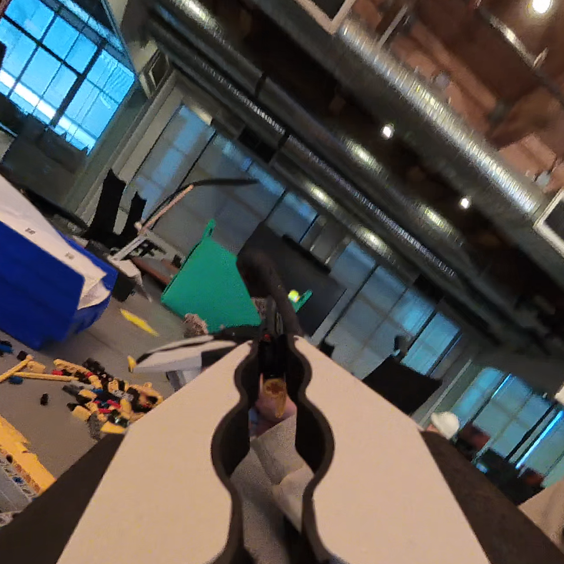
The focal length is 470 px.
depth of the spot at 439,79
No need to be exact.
Approximately 4.2 m.

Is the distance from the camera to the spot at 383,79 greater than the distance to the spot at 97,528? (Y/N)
Y

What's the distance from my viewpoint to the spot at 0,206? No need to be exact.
About 0.7 m.

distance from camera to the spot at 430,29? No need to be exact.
4.1 m.

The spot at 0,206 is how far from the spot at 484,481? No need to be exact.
That's roughly 0.7 m.

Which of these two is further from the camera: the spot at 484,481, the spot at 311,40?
The farther one is the spot at 311,40.

